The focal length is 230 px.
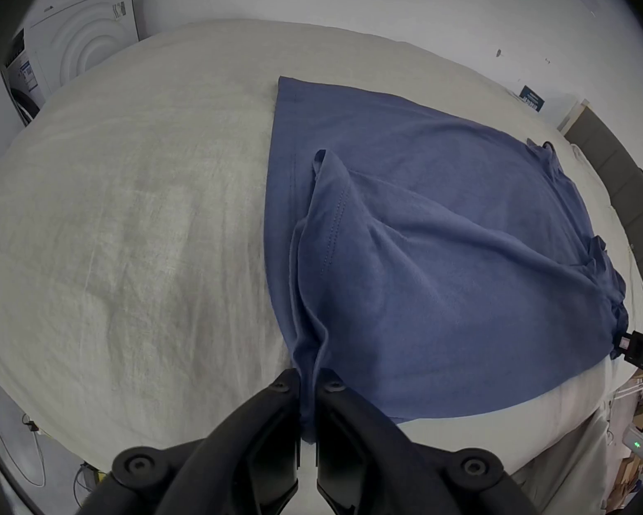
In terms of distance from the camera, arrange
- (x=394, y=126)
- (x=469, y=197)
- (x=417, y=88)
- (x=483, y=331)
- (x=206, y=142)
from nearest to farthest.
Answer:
(x=483, y=331) < (x=206, y=142) < (x=469, y=197) < (x=394, y=126) < (x=417, y=88)

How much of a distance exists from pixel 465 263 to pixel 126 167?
0.936 ft

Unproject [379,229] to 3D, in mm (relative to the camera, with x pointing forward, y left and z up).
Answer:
(145, -37, 18)

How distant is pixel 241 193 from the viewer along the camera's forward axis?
5.83 inches

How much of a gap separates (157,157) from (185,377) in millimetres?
172

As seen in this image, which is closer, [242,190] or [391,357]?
[391,357]

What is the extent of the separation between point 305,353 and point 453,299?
0.103 m

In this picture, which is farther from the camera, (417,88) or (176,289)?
(417,88)

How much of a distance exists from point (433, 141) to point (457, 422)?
0.254m

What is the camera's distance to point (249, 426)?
58mm

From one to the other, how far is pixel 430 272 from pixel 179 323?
0.155 meters

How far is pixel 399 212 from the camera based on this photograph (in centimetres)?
15.6

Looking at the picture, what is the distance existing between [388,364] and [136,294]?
5.99 inches

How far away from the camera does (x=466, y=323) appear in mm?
135

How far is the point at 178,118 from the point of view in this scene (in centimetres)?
17.8

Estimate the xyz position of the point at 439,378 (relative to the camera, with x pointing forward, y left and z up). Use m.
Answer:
(0.121, -0.075, -0.074)

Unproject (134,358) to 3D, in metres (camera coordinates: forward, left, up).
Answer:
(0.092, 0.101, -0.054)

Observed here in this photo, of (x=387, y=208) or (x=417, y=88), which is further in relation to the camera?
(x=417, y=88)

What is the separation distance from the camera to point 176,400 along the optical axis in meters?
0.089

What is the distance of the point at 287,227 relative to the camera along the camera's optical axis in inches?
5.56

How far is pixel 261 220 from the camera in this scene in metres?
0.141

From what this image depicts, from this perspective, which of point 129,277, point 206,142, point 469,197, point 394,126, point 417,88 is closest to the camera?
point 129,277

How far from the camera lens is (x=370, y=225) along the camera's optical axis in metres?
0.145
